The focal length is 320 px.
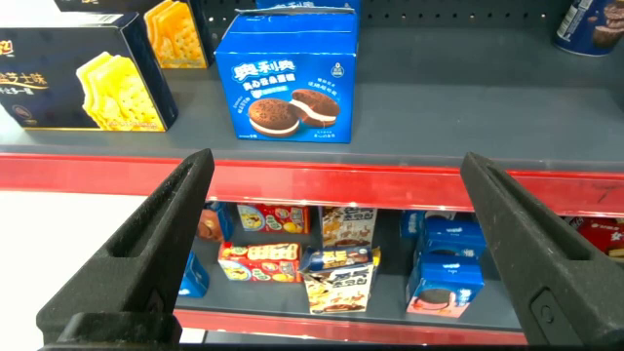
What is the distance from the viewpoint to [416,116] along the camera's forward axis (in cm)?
30.5

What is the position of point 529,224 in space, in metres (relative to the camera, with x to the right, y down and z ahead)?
(0.061, 0.013, 0.088)

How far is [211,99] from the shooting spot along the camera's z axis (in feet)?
1.054

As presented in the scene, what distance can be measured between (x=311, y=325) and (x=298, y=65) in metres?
0.484

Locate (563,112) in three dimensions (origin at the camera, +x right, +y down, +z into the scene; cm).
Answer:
(24.9, -6.6, 31.2)

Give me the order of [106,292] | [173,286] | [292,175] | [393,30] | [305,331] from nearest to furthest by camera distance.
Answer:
[106,292] → [173,286] → [292,175] → [393,30] → [305,331]

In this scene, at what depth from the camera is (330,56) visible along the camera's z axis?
216mm

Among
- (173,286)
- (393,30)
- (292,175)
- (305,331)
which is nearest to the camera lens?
(173,286)

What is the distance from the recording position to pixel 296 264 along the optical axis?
0.560 m

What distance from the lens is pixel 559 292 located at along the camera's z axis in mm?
74

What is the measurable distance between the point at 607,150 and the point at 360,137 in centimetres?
21.2

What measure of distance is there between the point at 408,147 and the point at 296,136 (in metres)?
0.096

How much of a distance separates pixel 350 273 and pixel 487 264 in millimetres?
321

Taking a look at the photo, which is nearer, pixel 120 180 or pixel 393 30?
pixel 120 180

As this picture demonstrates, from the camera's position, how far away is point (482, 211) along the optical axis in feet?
0.363

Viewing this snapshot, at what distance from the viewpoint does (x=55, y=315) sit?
0.063m

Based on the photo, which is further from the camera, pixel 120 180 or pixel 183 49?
pixel 183 49

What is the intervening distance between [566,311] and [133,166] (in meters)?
0.284

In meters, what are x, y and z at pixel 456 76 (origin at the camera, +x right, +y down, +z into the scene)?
(0.165, -0.117, 0.359)

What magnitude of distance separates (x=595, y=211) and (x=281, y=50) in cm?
28.9

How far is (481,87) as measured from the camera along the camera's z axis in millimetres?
343

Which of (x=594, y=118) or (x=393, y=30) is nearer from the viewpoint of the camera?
(x=594, y=118)

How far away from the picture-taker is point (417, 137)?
283mm
